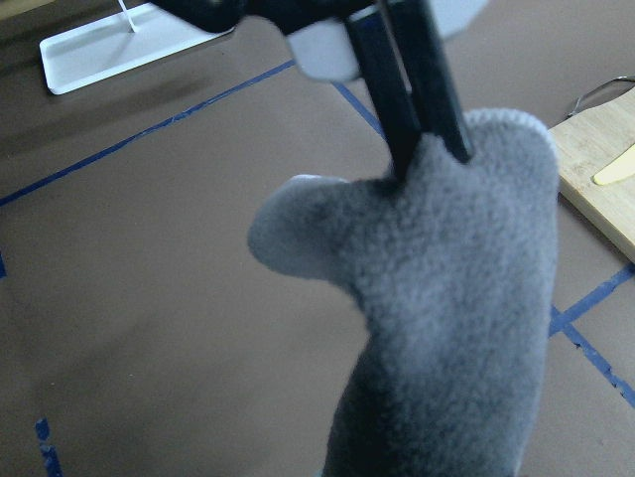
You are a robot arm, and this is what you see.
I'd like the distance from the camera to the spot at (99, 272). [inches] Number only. 16.8
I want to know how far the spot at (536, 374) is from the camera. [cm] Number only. 13.5
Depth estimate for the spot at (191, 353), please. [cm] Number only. 38.2
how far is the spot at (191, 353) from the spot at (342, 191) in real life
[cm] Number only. 29.1
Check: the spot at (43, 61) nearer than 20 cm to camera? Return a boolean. false
